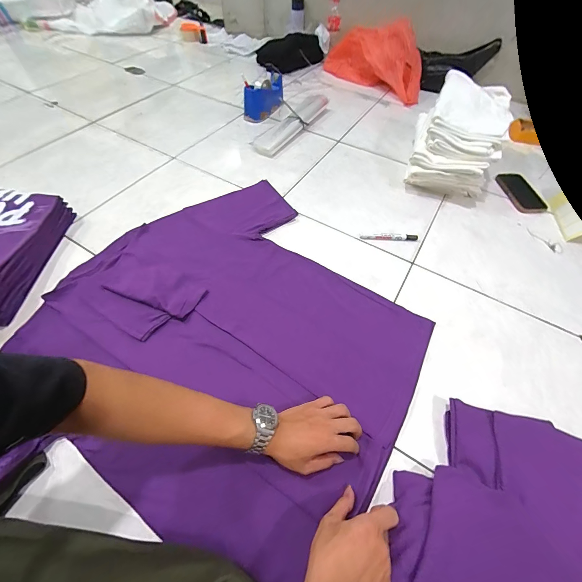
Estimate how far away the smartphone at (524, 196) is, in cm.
76.9
